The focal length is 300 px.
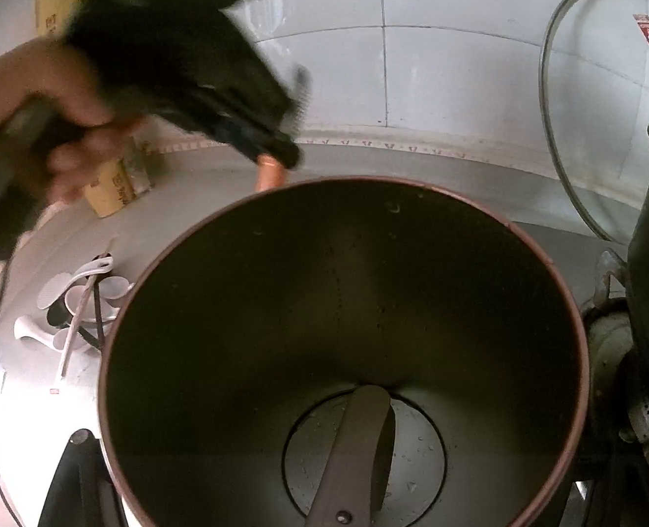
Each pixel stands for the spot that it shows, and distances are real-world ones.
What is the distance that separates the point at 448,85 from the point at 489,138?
7.3cm

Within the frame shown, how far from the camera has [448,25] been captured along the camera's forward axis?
21.6cm

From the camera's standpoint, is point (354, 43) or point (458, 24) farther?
point (354, 43)

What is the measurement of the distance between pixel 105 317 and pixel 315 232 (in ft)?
0.800

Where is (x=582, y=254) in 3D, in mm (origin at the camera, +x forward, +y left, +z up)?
(209, -240, 11)

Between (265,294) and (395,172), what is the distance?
0.277 metres

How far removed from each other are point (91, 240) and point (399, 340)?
473 millimetres

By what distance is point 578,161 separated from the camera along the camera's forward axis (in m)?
0.229

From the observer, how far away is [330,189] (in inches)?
3.53

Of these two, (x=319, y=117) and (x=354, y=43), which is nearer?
(x=354, y=43)

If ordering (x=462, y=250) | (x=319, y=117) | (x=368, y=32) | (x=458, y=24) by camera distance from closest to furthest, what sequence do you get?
1. (x=462, y=250)
2. (x=458, y=24)
3. (x=368, y=32)
4. (x=319, y=117)

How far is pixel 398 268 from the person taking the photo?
0.328 feet

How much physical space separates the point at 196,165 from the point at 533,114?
48.9 centimetres

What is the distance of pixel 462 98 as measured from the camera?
26.2cm

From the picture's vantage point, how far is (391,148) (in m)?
0.317

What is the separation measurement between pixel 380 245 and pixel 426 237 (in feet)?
0.051

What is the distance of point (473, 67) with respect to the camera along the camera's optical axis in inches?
9.24

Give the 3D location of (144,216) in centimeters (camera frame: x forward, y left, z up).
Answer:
(38.7, 26.5, 7.1)

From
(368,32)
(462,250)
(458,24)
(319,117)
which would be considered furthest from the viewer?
(319,117)

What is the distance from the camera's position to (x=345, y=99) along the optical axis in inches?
12.69

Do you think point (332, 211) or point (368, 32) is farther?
point (368, 32)

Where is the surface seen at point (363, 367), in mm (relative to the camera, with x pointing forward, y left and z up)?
(124, -16, -44)

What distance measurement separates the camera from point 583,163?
0.226 meters
